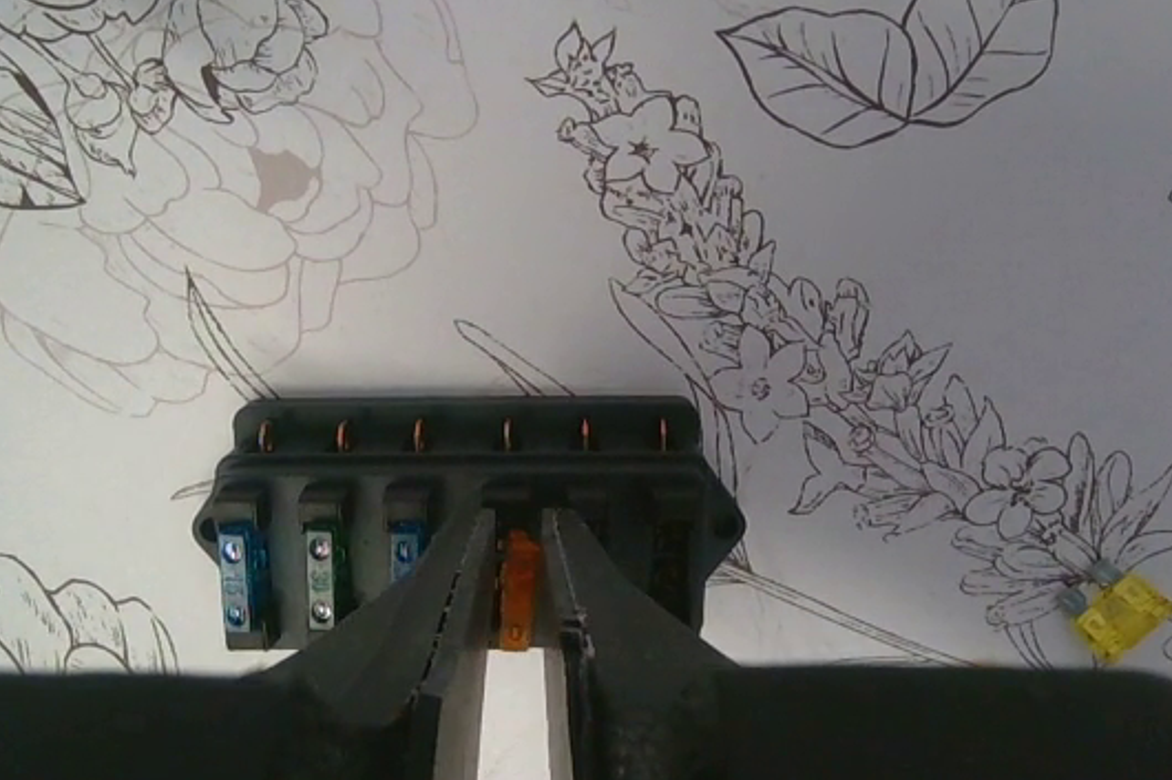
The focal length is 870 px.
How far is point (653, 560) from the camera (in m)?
0.16
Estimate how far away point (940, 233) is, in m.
0.17
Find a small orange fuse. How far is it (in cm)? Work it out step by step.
Position in the image: (525, 553)
Endpoints: (511, 651), (524, 532)
Span in the image = √((524 − 511)² + (651 − 532)²) = 120 px
True span ≈ 2.0 cm
Depth = focal length × true span / span in the image = 870 × 2.0 / 120 = 14.5 cm
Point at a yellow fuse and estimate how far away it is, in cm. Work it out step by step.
Position in the image: (1128, 608)
Endpoints: (1091, 644), (1153, 588)
Span in the image = √((1153 − 1091)² + (644 − 588)²) = 84 px
True span ≈ 1.8 cm
Depth = focal length × true span / span in the image = 870 × 1.8 / 84 = 18.6 cm
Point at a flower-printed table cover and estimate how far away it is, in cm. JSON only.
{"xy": [848, 166], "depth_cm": 17.2}
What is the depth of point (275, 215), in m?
0.17
